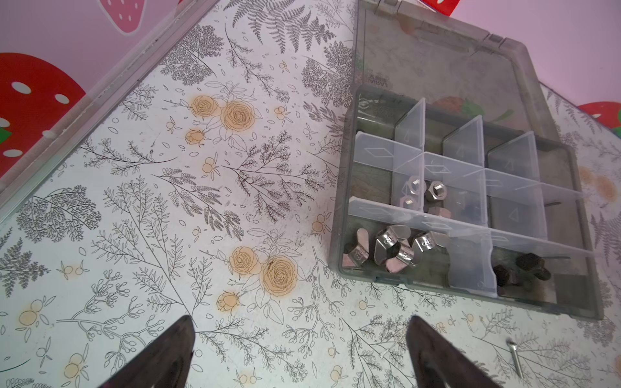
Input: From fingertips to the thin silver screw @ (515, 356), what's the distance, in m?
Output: 0.312
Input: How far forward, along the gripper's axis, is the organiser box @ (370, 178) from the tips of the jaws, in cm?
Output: 19.2
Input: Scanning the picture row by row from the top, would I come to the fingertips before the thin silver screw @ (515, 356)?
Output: yes
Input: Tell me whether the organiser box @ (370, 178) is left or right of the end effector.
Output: right
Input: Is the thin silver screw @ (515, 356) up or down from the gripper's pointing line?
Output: down
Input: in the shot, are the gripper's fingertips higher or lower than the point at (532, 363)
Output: higher
